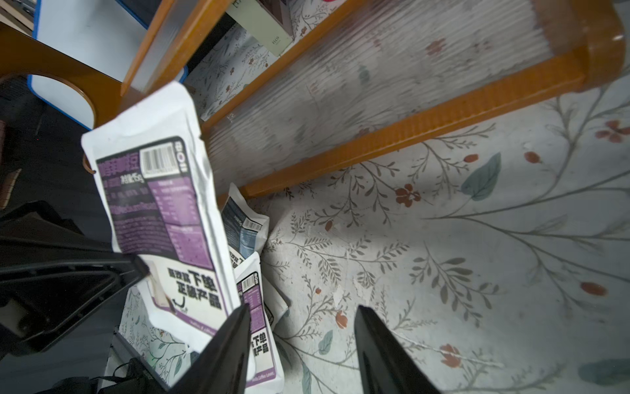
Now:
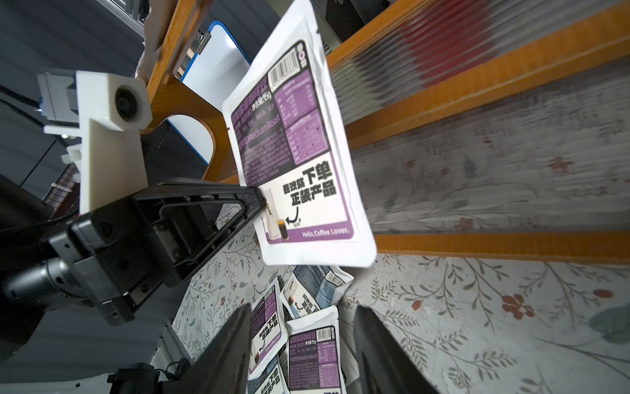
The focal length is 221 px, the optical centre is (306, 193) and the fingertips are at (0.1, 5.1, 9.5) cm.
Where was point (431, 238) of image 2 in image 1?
[331, 152]
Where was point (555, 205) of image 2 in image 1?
[433, 90]
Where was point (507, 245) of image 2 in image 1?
[391, 136]
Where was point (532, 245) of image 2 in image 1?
[410, 128]
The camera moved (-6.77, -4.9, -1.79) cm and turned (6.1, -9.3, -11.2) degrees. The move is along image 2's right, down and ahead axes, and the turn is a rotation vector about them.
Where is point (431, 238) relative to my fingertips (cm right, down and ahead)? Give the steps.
Same point in image 1: (331, 152)
Lens distortion: small
Corrected for the turn = (331, 152) rotated by (-6.1, 9.3, 11.2) degrees = (373, 184)
Parallax in x = 373 - 431 = -58 px
Pixels from centre = 373 - 306 = 67 px
Depth = (focal length * move right - pixels from centre * move ahead) / parallax = (221 * (-6.77) - 67 * (-1.79)) / (-58) = (-1496.17 - (-119.93)) / (-58) = -1376.24 / (-58) = 23.7 cm
Right of the camera: about 13.5 cm
Down from the camera: about 4.5 cm
Offset = (right, down, depth) - fingertips = (13.5, 4.5, 23.7) - (0.1, 5.1, 9.5) = (13.4, -0.6, 14.2) cm
If I closed now, would that point be between the fingertips? no
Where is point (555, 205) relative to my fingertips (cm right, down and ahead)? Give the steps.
Same point in image 1: (433, 90)
Lens distortion: small, but non-square pixels can throw off triangulation
Depth: about 19.5 cm
Right of the camera = (x - centre x) * depth / focal length = (555 - 306) * 19.5 / 221 = 22.0 cm
Down from the camera = (y - centre y) * depth / focal length = (205 - 193) * 19.5 / 221 = 1.1 cm
Offset = (right, down, depth) - fingertips = (22.0, 1.1, 19.5) - (0.1, 5.1, 9.5) = (21.9, -4.0, 10.0) cm
If I closed now, would that point be between the fingertips? no
